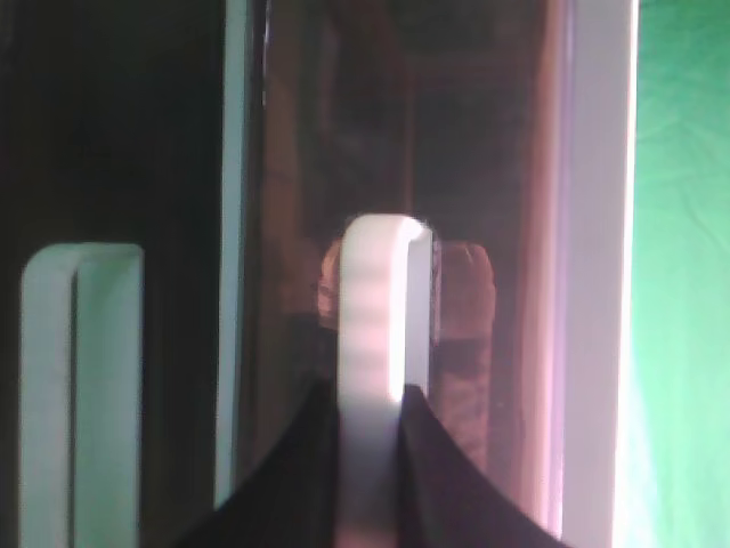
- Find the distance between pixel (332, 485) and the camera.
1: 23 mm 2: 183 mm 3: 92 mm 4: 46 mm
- 3: 92 mm
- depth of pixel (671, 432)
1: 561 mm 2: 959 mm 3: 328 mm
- 3: 328 mm
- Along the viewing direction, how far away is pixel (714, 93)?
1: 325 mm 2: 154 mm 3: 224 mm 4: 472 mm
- 1: 325 mm
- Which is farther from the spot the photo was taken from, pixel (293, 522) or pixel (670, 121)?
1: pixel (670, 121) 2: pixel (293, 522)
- 1: pixel (670, 121)
